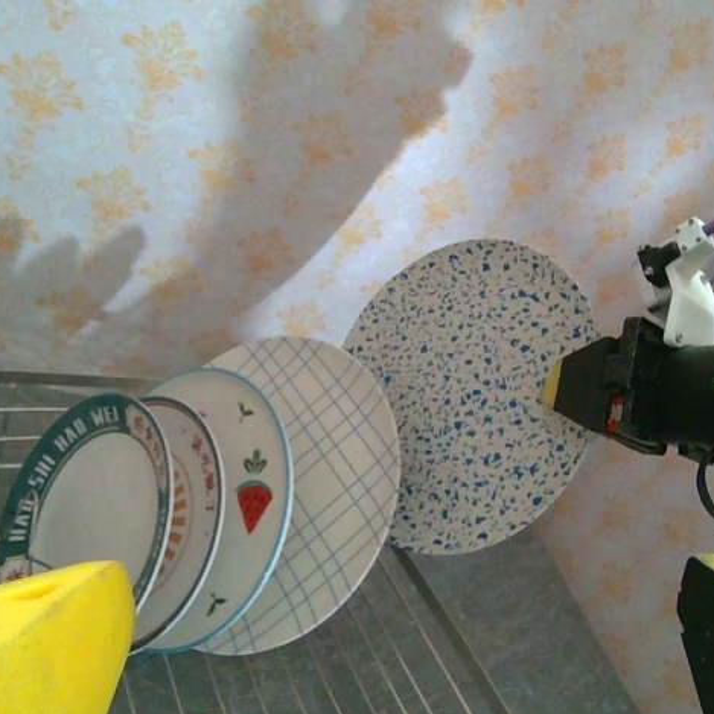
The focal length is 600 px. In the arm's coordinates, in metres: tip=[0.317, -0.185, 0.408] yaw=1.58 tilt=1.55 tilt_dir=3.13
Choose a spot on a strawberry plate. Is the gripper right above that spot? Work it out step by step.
Strawberry plate: pixel (239, 503)
Spot straight below the gripper: below the image
Offset right in the image ≈ 0.010 m
Offset up in the image ≈ 0.266 m
Image right, in the arm's axes = (cos(yaw), sin(yaw)) = (cos(1.58), sin(1.58)) = (-0.009, 1.000)
Image up, in the arm's axes = (-sin(yaw), cos(yaw)) = (-1.000, -0.009)
Move = offset right × image right + offset up × image up = 0.010 × (-0.009, 1.000) + 0.266 × (-1.000, -0.009) = (-0.266, 0.008) m
Target = tip + move = (0.317, -0.185) + (-0.266, 0.008) = (0.051, -0.177) m
Length of the move = √((-0.266)² + 0.008²) = 0.266 m
Lined up (within 0.02 m)? 0.266 ≥ 0.02, so no
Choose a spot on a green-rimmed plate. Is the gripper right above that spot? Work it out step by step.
Green-rimmed plate: pixel (79, 510)
Spot straight below the gripper: below the image
Offset right in the image ≈ -0.084 m
Offset up in the image ≈ 0.254 m
Image right, in the arm's axes = (cos(yaw), sin(yaw)) = (cos(1.58), sin(1.58)) = (-0.009, 1.000)
Image up, in the arm's axes = (-sin(yaw), cos(yaw)) = (-1.000, -0.009)
Move = offset right × image right + offset up × image up = -0.084 × (-0.009, 1.000) + 0.254 × (-1.000, -0.009) = (-0.253, -0.086) m
Target = tip + move = (0.317, -0.185) + (-0.253, -0.086) = (0.064, -0.271) m
Length of the move = √((-0.253)² + (-0.086)²) = 0.267 m
Lined up (within 0.02 m)? 0.267 ≥ 0.02, so no
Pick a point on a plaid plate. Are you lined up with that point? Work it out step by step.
Plaid plate: pixel (335, 457)
Spot straight below the gripper: below the image
Offset right in the image ≈ 0.061 m
Offset up in the image ≈ 0.311 m
Image right, in the arm's axes = (cos(yaw), sin(yaw)) = (cos(1.58), sin(1.58)) = (-0.009, 1.000)
Image up, in the arm's axes = (-sin(yaw), cos(yaw)) = (-1.000, -0.009)
Move = offset right × image right + offset up × image up = 0.061 × (-0.009, 1.000) + 0.311 × (-1.000, -0.009) = (-0.312, 0.058) m
Target = tip + move = (0.317, -0.185) + (-0.312, 0.058) = (0.005, -0.127) m
Length of the move = √((-0.312)² + 0.058²) = 0.317 m
Lined up (within 0.02 m)? 0.317 ≥ 0.02, so no
